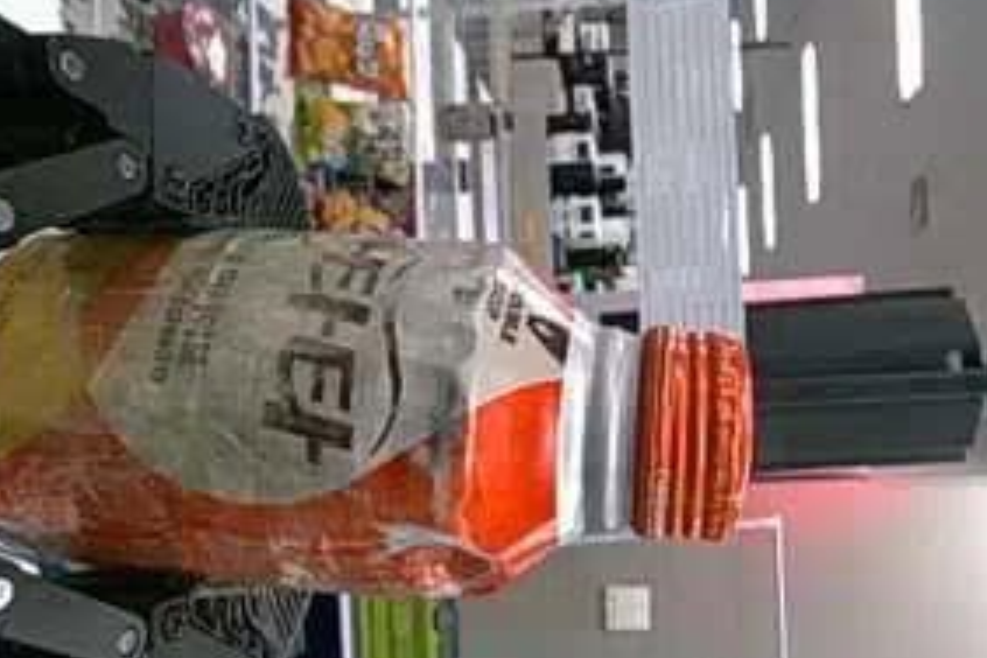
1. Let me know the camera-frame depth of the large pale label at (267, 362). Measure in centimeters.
12.5 centimeters.
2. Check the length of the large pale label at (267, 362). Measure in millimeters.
79 millimeters.
